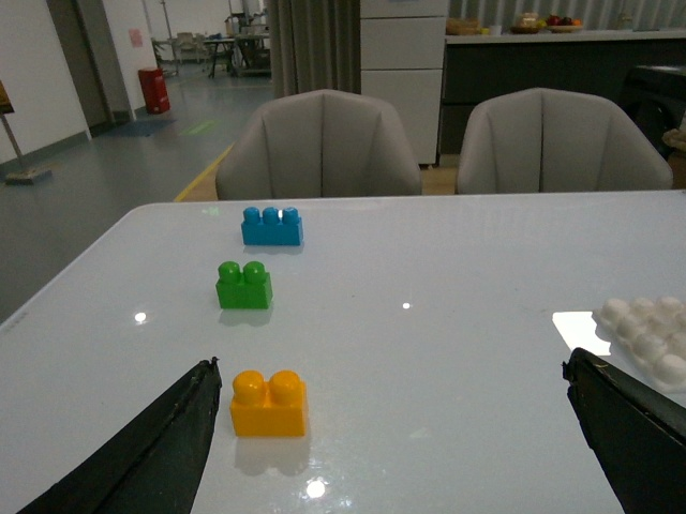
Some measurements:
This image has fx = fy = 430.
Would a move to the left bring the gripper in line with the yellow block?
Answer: Yes.
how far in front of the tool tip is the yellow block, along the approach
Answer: 0.179 m.
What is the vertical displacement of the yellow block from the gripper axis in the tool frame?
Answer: Down 0.217 m.
